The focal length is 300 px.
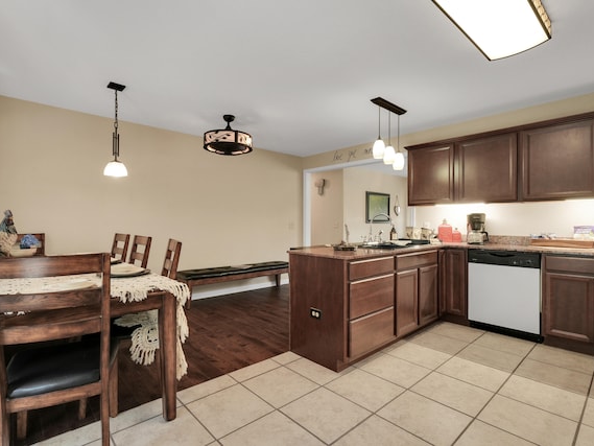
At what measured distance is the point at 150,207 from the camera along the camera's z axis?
3940mm

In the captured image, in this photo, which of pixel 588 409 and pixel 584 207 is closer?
pixel 588 409

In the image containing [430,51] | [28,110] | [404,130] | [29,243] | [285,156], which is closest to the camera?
[29,243]

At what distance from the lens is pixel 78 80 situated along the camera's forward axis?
2.63m

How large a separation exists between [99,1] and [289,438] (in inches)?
106

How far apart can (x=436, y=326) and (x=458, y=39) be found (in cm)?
282

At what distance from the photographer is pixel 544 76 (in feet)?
9.00

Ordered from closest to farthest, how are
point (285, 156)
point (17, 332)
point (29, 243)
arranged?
1. point (17, 332)
2. point (29, 243)
3. point (285, 156)

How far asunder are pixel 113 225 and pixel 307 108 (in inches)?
108

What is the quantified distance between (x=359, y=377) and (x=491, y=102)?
122 inches

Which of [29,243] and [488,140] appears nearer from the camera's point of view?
[29,243]

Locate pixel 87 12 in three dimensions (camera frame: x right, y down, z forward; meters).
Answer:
(-1.29, -1.29, 1.78)

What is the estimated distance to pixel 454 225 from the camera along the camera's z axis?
4115 millimetres

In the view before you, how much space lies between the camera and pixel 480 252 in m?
3.34

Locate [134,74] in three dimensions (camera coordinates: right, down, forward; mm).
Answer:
(-1420, -1290, 2547)

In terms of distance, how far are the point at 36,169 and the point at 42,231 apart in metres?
0.67

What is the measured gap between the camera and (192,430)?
5.43 ft

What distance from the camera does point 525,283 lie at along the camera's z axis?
9.98 ft

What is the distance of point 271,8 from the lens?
1812 mm

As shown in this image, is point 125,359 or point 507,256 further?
point 507,256

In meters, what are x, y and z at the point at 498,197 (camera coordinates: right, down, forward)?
(2.24, -0.28, 3.48)

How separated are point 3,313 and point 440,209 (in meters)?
4.46

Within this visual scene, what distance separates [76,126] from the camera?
11.0ft
